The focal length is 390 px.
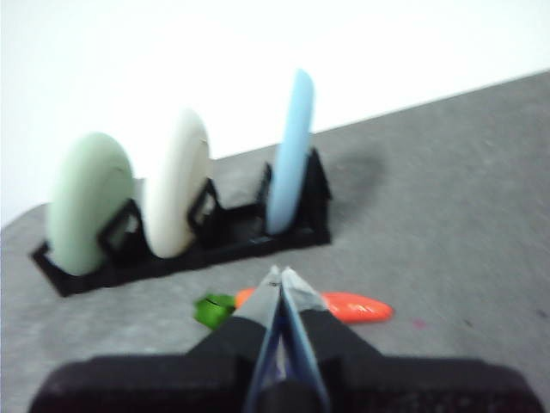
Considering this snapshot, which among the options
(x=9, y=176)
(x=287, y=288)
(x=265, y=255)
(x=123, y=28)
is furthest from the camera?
(x=9, y=176)

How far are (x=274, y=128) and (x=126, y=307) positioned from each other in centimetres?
48.5

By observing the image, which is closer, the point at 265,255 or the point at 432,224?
the point at 432,224

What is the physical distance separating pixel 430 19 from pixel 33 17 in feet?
2.512

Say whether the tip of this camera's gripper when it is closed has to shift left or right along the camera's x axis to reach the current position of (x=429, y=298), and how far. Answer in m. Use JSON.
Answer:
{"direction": "right", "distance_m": 0.129}

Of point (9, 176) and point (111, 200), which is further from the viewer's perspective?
point (9, 176)

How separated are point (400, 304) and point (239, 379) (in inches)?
12.34

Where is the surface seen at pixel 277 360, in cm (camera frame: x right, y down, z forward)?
(-0.1, 4.8, 12.0)

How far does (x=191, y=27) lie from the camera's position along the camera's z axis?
2.460 feet

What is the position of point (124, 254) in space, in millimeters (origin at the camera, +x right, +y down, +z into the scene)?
(-237, 74, 585)

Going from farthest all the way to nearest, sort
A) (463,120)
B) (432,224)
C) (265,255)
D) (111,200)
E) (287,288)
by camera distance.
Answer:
(463,120) → (111,200) → (265,255) → (432,224) → (287,288)

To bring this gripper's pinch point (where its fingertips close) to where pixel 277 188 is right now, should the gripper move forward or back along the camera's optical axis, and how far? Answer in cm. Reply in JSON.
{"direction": "forward", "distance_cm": 28.2}

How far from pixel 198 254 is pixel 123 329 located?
0.121 meters

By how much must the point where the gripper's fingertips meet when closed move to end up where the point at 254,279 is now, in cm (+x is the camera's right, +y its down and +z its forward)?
(-3.1, 6.0, 31.6)

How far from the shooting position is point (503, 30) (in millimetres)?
678

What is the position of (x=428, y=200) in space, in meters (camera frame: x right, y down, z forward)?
(0.178, -0.005, 0.471)

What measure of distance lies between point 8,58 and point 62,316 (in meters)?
0.627

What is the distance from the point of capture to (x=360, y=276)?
394mm

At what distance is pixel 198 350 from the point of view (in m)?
0.081

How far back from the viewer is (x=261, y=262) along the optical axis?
1.556 feet

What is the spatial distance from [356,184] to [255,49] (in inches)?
14.51

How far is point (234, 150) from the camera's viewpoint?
0.867 m

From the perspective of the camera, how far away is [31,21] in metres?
0.779

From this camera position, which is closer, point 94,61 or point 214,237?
point 214,237

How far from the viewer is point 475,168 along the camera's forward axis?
19.57 inches

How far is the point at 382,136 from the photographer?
0.681m

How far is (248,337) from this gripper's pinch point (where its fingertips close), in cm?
4.8
